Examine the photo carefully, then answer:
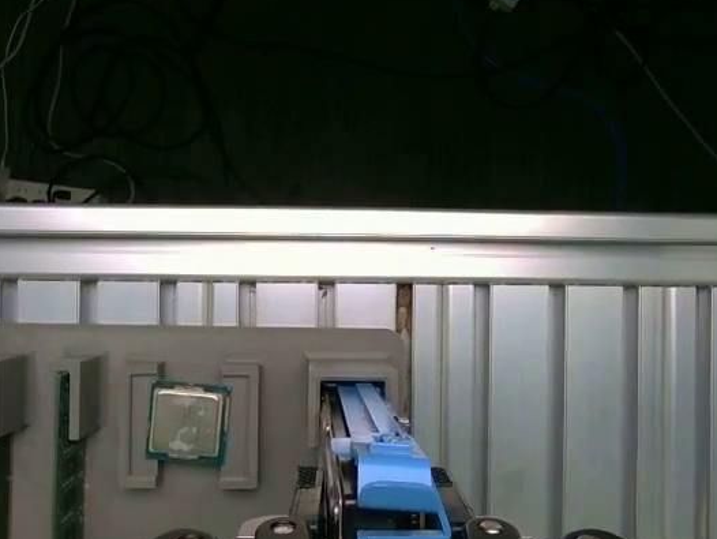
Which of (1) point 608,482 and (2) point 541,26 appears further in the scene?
(2) point 541,26

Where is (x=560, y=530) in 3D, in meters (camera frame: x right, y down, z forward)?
(0.105, 0.135, 0.277)

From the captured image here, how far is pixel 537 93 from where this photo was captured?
3.765 feet

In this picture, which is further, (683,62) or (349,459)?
(683,62)

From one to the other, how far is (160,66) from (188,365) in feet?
3.256

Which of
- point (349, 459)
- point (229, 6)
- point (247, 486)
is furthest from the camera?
point (229, 6)

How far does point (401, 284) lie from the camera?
278 mm

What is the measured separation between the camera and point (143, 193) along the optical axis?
106.7 cm

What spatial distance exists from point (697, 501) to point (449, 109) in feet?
3.140

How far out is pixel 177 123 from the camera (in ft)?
3.534

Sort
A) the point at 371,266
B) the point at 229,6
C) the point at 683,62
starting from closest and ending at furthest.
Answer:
the point at 371,266
the point at 229,6
the point at 683,62

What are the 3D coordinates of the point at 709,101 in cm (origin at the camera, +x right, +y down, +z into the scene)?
(75.4, -36.0, 118.5)

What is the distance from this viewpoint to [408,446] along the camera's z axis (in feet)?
0.463

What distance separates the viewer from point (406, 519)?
12.3 cm

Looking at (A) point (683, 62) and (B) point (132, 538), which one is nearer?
(B) point (132, 538)

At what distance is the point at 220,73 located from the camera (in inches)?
42.78

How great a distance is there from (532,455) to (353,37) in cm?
101.4

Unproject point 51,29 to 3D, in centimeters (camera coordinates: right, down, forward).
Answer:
(-61.7, -48.2, 106.7)

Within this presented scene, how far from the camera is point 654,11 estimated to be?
3.855 feet

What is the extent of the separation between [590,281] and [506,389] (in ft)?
0.234

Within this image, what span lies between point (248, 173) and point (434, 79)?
42.7cm

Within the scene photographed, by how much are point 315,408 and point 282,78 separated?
97.8 centimetres

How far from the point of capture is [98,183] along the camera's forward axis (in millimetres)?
1059
